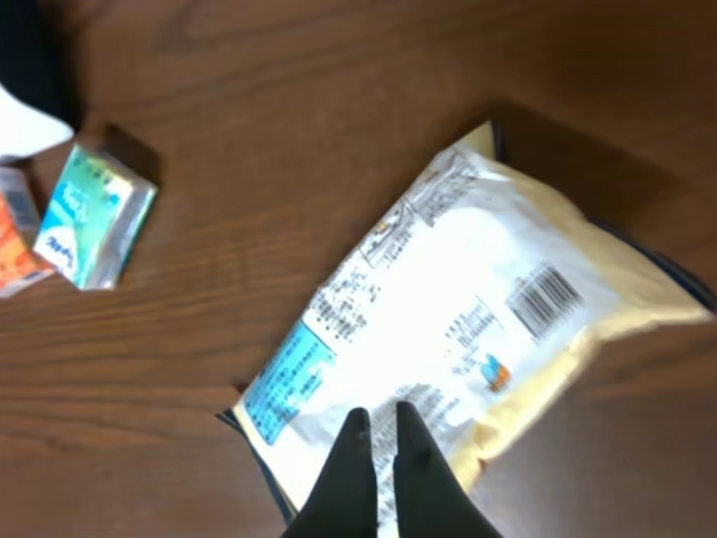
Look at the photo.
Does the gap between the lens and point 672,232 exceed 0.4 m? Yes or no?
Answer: no
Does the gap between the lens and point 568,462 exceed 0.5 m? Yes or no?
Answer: no
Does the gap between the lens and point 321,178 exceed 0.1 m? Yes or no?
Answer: yes
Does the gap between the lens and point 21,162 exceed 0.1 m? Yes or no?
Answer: yes
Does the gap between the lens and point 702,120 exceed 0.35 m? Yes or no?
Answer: no
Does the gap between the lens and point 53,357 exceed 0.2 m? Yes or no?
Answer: yes
